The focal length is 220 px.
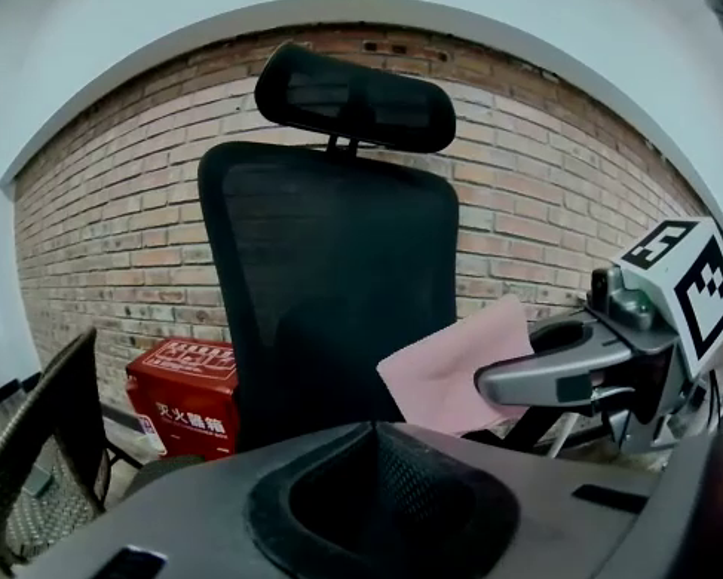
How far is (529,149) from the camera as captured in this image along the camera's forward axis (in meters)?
0.50

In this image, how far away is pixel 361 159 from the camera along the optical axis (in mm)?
457

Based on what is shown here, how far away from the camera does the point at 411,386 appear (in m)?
0.14

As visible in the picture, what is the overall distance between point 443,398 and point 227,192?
41.5 centimetres

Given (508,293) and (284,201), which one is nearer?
(284,201)

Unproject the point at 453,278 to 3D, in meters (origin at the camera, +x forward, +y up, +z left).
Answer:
(0.489, 0.028, -0.210)

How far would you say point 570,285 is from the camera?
56.9 centimetres

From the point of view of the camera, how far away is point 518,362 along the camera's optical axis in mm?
118

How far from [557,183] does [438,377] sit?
0.77 metres

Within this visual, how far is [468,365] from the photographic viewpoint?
136 millimetres

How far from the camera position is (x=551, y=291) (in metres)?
0.57

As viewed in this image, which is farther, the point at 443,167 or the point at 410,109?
the point at 443,167

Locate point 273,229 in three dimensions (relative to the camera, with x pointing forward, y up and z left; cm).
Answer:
(36.2, 10.2, 14.7)

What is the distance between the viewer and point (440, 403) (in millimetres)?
138

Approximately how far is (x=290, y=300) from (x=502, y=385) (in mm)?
319

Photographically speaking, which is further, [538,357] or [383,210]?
[383,210]

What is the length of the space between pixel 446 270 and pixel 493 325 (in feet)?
1.21

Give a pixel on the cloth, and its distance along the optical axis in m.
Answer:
[453,370], 0.136 m
